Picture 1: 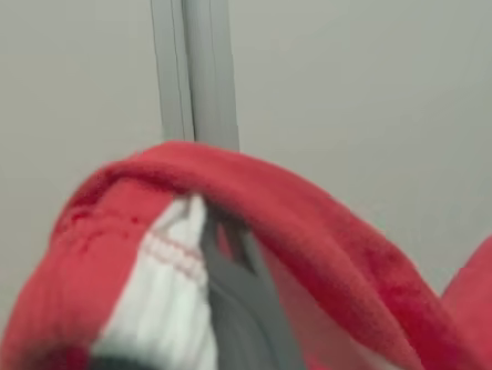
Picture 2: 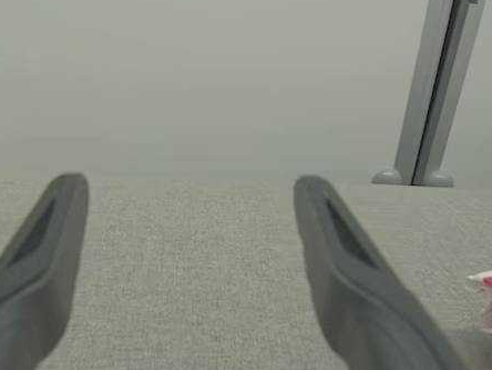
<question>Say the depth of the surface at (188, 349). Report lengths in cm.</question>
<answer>As far as I can tell, the surface at (188, 349) is 27.3 centimeters from the camera.</answer>
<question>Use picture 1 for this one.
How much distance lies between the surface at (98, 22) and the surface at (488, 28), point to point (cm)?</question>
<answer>The direct distance between the surface at (98, 22) and the surface at (488, 28) works out to 40.8 centimeters.</answer>
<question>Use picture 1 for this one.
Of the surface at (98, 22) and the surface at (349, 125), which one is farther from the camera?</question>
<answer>Of the surface at (349, 125) and the surface at (98, 22), the one sitting further away is the surface at (349, 125).</answer>
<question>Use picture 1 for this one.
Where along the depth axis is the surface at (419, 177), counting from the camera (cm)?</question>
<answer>In camera coordinates, the surface at (419, 177) has a depth of 55.2 centimeters.</answer>
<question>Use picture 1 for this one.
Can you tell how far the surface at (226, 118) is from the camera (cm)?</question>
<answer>The surface at (226, 118) lies at roughly 44.9 centimeters from the camera.</answer>
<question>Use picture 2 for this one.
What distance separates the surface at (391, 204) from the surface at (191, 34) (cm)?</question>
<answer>A string stretched from the surface at (391, 204) to the surface at (191, 34) would measure 36.9 centimeters.</answer>
